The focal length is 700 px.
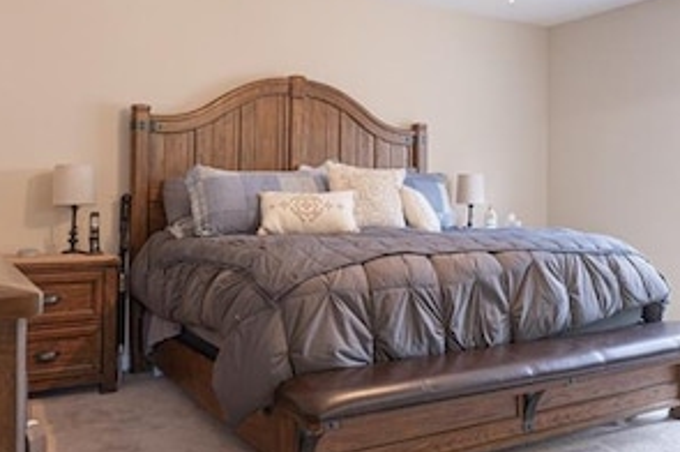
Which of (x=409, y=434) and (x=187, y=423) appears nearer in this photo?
(x=409, y=434)

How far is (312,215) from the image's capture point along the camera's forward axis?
145 inches

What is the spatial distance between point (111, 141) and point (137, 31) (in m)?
0.66

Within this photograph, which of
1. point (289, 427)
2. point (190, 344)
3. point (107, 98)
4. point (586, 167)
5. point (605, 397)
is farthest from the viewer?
point (586, 167)

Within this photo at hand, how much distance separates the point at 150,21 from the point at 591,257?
2850 millimetres

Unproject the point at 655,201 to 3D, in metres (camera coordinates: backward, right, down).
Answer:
(-4.64, 2.19, -0.17)

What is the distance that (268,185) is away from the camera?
3961mm

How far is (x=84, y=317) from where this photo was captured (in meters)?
3.69

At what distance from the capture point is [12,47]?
3867 mm

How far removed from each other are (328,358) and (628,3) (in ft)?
12.4

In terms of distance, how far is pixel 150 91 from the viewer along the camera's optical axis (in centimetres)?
422

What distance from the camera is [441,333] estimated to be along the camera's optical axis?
2.56m

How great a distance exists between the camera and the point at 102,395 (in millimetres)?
3699

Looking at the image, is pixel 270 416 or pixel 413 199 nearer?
pixel 270 416

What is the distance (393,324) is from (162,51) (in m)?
2.56

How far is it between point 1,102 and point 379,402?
2.84 m

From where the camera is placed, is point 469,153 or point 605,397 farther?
point 469,153

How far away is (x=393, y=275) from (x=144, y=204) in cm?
213

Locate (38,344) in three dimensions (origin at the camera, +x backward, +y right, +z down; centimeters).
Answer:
(-360, -145, 57)

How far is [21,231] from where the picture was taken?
13.0ft

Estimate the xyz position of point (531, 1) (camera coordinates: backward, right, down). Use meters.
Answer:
(-4.76, 1.36, -1.60)

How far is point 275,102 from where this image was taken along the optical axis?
448cm

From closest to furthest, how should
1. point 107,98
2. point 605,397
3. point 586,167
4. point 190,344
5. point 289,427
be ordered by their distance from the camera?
point 289,427
point 605,397
point 190,344
point 107,98
point 586,167
